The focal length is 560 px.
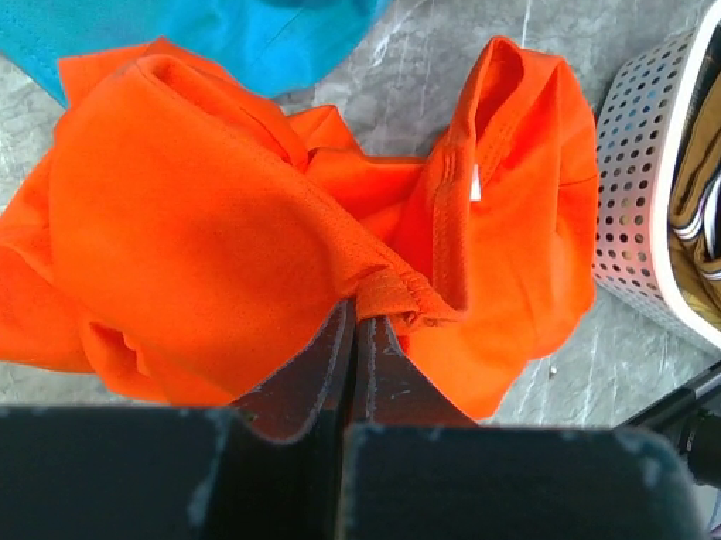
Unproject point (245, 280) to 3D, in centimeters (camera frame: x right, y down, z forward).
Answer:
(-3.4, 0.3, 16.8)

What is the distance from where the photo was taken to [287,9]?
251mm

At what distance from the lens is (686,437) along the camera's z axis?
487mm

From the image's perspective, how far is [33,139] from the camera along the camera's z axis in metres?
0.236

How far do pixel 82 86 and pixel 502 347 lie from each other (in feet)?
0.723

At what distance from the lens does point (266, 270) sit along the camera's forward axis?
0.164 meters

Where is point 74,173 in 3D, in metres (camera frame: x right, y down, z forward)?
(-0.088, -0.030, 0.173)

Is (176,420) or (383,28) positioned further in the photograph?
(383,28)

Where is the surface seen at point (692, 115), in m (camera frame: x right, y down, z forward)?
(0.223, -0.104, 0.357)

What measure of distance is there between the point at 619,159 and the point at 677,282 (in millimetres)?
103

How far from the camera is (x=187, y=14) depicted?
238mm

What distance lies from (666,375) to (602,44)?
0.296 m

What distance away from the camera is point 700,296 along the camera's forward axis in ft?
1.313

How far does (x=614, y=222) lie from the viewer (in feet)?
1.180

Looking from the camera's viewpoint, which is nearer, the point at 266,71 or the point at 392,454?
the point at 392,454

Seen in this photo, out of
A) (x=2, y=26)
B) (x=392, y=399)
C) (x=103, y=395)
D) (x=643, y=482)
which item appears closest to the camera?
(x=643, y=482)

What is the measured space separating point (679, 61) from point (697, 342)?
9.78 inches

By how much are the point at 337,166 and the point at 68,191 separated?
10.9 cm

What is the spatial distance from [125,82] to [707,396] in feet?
1.841

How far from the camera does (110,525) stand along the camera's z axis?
0.031 metres

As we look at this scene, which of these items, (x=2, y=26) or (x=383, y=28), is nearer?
(x=2, y=26)

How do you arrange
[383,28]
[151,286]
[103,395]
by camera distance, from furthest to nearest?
[383,28]
[103,395]
[151,286]

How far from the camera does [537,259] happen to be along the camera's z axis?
268 millimetres
